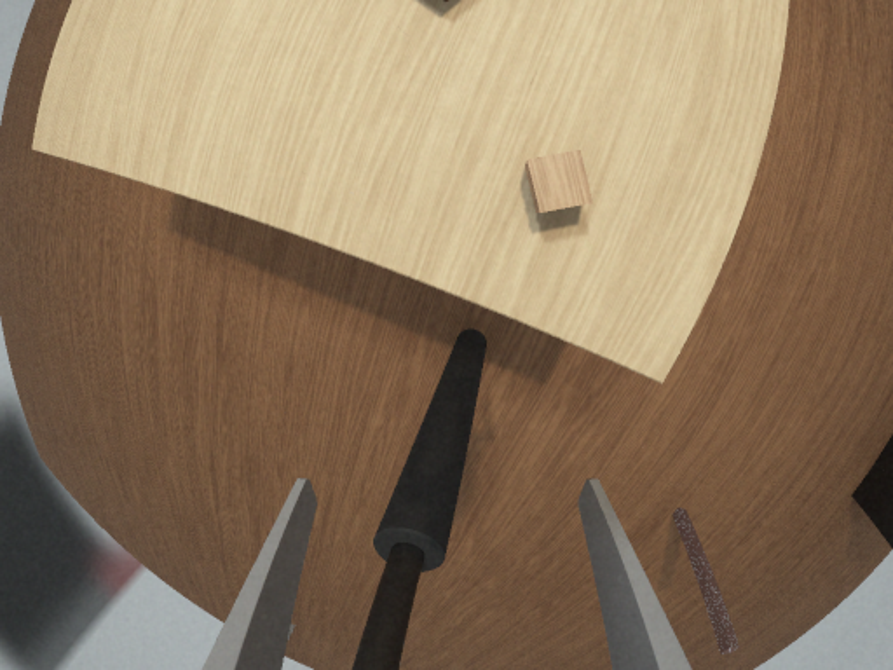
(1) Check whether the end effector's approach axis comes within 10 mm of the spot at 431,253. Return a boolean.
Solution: false
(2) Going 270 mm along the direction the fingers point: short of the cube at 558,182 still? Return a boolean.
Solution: false
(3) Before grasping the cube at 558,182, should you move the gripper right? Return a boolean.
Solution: true
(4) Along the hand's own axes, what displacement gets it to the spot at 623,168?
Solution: right: 137 mm, up: 103 mm and forward: 200 mm
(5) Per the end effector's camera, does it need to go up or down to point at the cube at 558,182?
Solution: up
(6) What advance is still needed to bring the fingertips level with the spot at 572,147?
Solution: about 208 mm
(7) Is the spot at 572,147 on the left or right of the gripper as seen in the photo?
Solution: right
